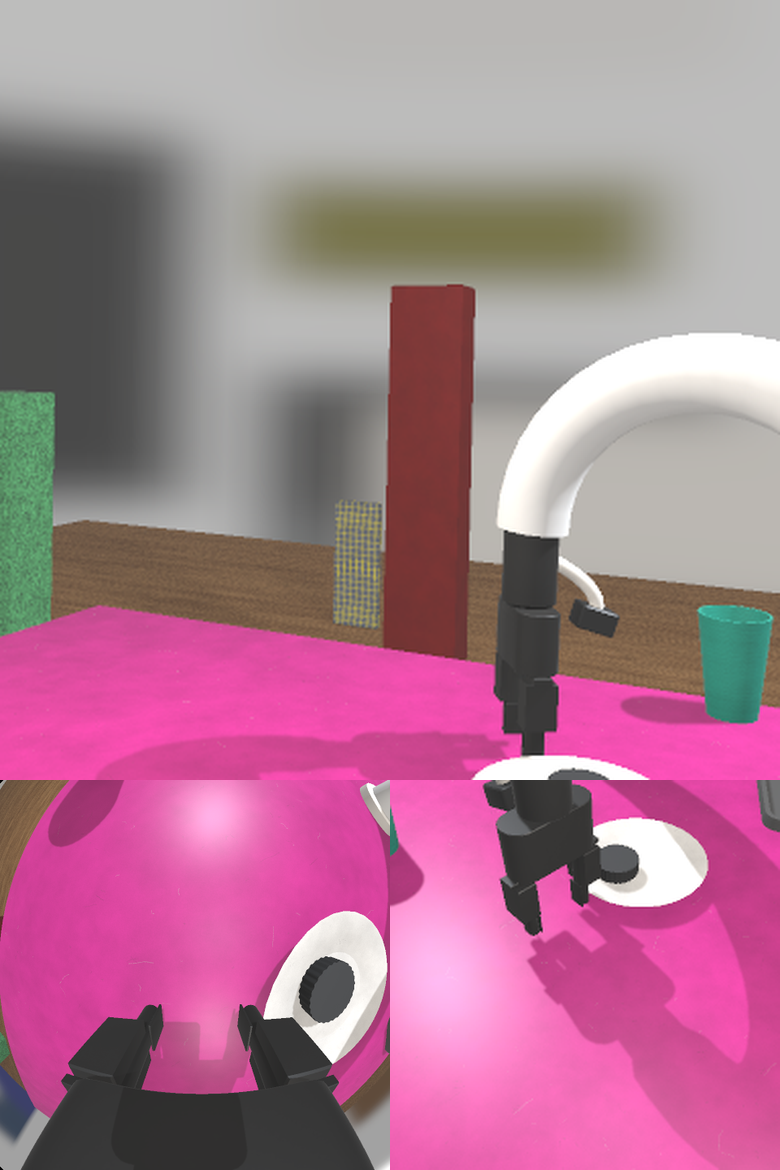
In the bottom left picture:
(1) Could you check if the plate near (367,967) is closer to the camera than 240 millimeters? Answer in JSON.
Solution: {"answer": true}
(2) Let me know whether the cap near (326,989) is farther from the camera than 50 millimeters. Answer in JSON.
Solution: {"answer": true}
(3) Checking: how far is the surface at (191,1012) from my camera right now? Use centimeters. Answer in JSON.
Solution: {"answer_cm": 13.7}
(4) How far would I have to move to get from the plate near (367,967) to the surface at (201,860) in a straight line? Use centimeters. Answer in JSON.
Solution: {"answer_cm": 19.1}
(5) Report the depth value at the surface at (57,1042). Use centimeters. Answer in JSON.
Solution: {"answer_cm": 15.7}
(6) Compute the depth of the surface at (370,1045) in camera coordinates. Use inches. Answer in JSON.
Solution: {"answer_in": 6.3}
